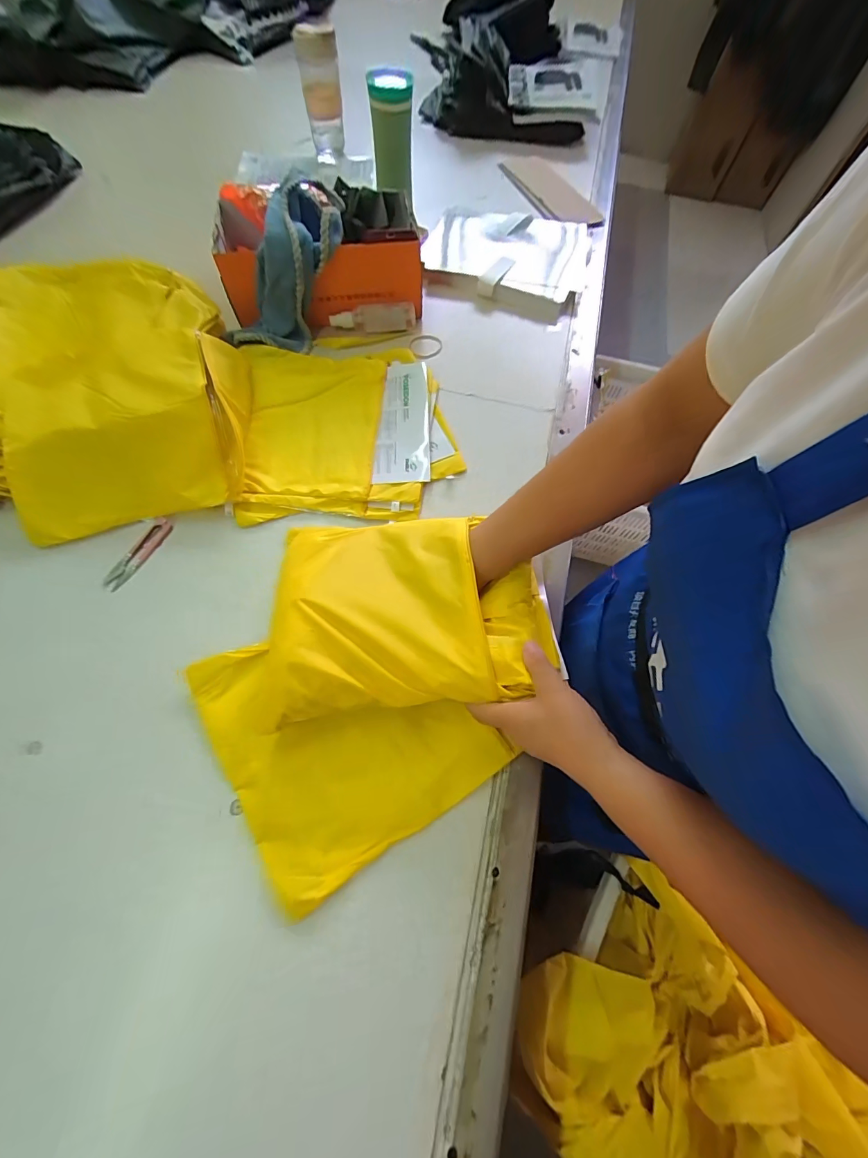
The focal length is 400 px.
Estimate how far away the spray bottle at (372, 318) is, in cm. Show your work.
Edges: (329, 321), (416, 316)
Real size ≈ 14.3 cm
Size in the image = √((416 - 329)² + (321 - 316)²) = 87 px
Depth = focal length · real size / size in the image = 400 · 14.3 / 87 = 65.7 cm
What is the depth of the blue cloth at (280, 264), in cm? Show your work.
Edges: (317, 182), (270, 346)
Real size ≈ 26.2 cm
Size in the image = √((317 - 270)² + (346 - 182)²) = 171 px
Depth = focal length · real size / size in the image = 400 · 26.2 / 171 = 61.3 cm
